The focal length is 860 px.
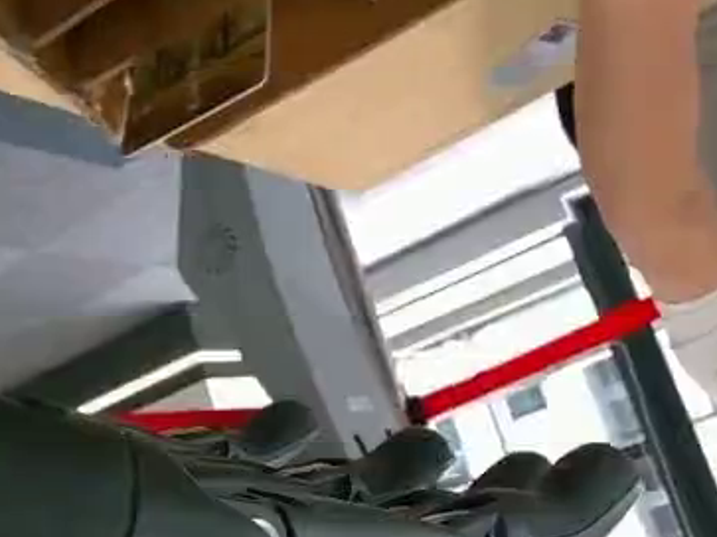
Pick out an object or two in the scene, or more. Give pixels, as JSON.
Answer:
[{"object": "patterned card", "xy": [202, 76]}]

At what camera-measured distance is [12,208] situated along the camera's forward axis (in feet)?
7.58

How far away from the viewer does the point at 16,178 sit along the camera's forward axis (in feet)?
7.13

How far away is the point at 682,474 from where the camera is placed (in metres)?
3.15

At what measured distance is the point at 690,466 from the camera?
10.321 ft

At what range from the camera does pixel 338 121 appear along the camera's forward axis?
0.66 m

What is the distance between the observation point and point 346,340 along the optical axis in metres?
1.55

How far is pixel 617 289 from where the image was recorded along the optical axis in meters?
3.47

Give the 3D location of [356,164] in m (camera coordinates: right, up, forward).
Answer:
(0.000, 0.091, 0.749)

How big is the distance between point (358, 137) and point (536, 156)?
101.25 inches

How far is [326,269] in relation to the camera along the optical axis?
163.3 centimetres

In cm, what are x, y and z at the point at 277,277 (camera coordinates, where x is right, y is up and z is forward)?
(-13.5, -1.5, 146.5)
